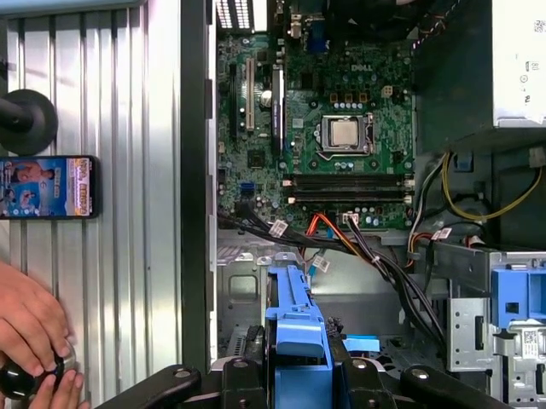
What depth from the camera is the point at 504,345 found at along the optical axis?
27.2 cm

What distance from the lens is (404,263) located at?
1.420 feet

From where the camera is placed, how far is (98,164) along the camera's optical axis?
1.401 ft

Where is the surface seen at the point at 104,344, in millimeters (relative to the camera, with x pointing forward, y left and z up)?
(433, 218, -177)

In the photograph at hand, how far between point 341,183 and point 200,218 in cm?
21.0

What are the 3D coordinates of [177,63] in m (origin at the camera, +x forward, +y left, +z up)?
(0.432, 0.124, 0.187)

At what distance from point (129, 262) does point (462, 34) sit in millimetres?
453

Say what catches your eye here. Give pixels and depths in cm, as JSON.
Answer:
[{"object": "disk", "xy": [294, 319], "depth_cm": 13.3}, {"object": "phone", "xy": [47, 188], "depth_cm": 41.8}]

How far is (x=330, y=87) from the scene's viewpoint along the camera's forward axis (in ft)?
1.377

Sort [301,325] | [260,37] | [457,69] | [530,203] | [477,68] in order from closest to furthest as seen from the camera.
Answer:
[301,325] → [477,68] → [457,69] → [530,203] → [260,37]

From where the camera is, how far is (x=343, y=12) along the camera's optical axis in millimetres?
333

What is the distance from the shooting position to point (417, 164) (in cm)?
43.3

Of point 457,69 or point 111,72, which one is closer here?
point 457,69

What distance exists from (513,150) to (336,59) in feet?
0.773

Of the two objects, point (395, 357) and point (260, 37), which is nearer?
point (395, 357)

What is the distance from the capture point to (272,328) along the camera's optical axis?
139mm

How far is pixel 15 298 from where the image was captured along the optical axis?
38.6 cm

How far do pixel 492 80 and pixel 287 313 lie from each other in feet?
0.899
